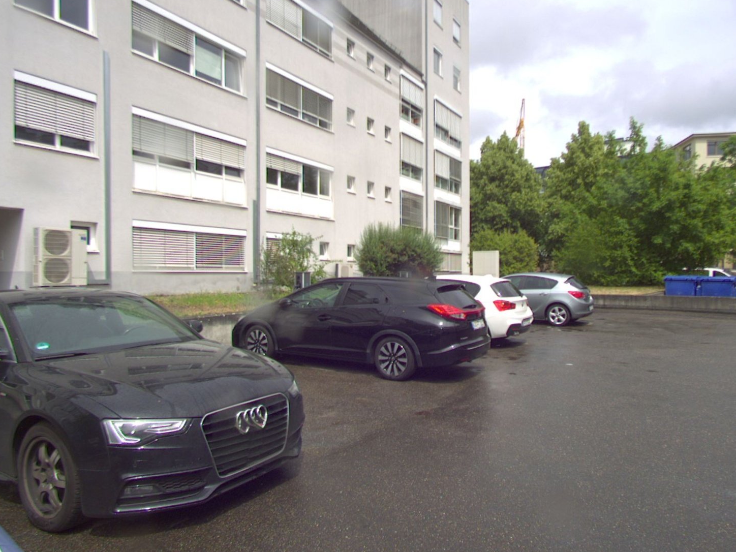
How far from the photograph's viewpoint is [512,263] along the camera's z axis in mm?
28738

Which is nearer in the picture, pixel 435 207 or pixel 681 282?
pixel 681 282

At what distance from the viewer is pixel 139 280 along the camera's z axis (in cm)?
1439

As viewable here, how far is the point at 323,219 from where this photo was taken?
21.7 meters

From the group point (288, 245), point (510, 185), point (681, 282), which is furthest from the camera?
point (510, 185)

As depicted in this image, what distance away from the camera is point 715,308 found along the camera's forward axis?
1631cm

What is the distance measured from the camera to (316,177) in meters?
21.4

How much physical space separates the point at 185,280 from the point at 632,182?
71.3 ft

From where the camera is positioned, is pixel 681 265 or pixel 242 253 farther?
pixel 681 265

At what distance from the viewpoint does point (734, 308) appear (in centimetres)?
1597

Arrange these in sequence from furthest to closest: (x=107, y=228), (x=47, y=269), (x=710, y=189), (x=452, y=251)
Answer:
(x=452, y=251), (x=710, y=189), (x=107, y=228), (x=47, y=269)

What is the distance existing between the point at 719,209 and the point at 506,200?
1954 cm

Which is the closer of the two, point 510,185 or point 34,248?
point 34,248

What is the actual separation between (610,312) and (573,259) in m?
9.18

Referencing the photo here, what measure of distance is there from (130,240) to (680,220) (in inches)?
964

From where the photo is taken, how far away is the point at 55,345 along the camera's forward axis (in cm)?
544

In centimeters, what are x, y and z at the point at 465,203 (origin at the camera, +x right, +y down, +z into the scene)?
(688, -493, 3536)

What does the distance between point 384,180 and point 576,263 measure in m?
11.4

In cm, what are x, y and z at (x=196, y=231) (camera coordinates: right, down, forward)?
(-535, -138, 1605)

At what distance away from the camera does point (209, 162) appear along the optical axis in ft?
54.3

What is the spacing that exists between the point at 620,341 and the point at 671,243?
16.5 meters

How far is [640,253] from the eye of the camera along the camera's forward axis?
25757 mm

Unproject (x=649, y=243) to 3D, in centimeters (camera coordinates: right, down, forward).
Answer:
(1660, -189, 2931)
